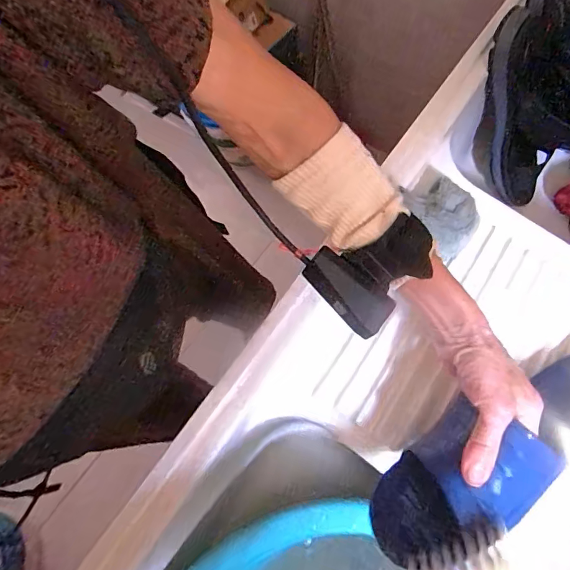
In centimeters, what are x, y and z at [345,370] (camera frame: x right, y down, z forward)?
(6.3, 7.9, 43.1)

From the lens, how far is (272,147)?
0.288 m

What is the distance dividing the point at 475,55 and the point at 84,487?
5.004ft

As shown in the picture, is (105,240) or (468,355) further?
(468,355)

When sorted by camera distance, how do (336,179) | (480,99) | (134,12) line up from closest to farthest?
(134,12), (336,179), (480,99)

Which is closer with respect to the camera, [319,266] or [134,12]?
[134,12]

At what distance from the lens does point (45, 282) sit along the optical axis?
0.813 feet

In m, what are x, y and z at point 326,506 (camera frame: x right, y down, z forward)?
(0.043, 0.194, 0.428)

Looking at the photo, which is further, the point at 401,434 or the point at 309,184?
the point at 401,434

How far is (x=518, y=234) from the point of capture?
0.438 metres

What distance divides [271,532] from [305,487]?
0.329 feet

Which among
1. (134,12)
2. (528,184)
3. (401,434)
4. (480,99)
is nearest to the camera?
(134,12)

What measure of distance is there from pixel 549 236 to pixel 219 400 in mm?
379

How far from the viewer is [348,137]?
286 mm

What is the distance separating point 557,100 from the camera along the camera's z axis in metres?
0.502

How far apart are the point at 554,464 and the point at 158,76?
367mm

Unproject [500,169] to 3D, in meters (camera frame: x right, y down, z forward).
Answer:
(0.329, -0.175, 0.583)

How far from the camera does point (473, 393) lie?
30.6 cm

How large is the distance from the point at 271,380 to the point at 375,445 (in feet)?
0.371

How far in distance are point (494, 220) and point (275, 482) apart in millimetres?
388

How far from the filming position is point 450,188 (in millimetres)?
417

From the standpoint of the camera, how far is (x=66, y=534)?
1.405 metres

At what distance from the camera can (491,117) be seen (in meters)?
0.531
